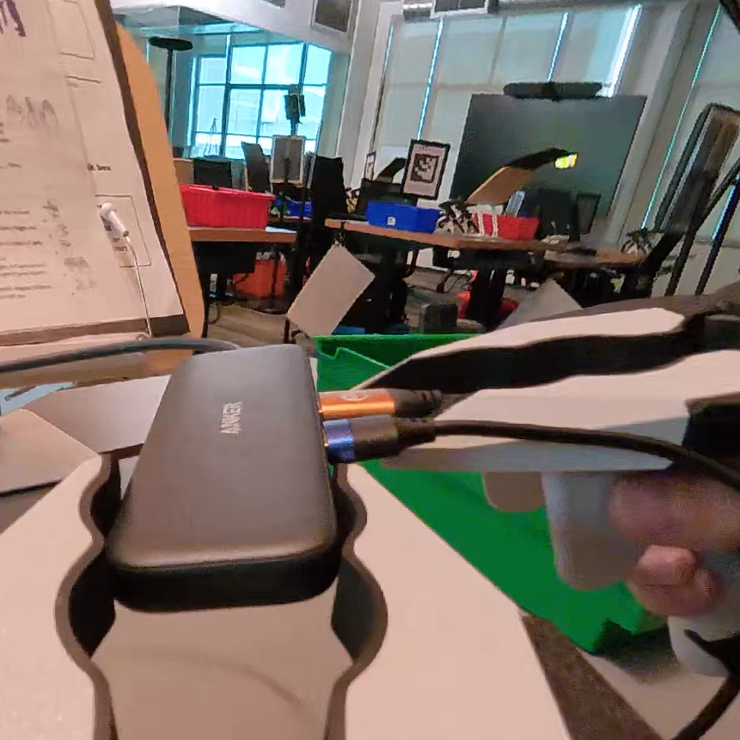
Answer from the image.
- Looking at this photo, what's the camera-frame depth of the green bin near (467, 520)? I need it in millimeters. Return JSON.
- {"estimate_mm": 433}
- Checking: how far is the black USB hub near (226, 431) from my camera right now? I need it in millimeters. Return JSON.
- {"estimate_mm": 148}
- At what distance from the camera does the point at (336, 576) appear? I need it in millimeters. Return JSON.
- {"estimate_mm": 110}
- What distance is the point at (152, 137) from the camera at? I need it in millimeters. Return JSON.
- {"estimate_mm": 508}
